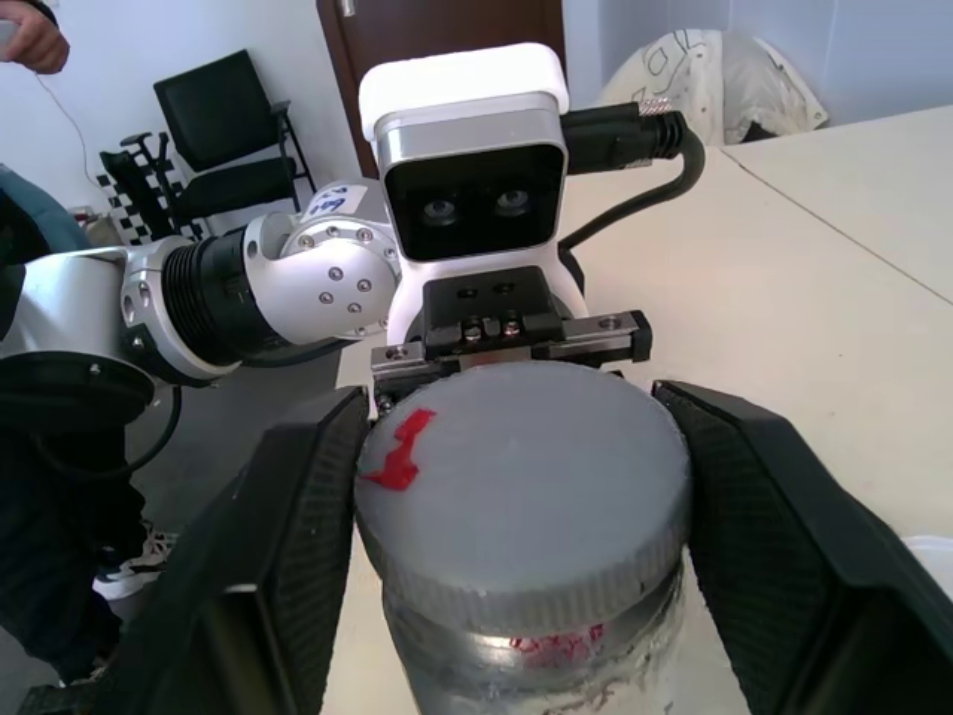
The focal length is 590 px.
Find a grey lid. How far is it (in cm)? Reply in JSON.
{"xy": [541, 517], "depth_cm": 7.5}
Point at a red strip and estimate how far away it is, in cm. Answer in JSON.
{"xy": [398, 472], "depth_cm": 8.5}
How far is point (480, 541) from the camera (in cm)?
7.3
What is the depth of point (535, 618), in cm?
6.9
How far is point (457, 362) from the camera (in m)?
0.15
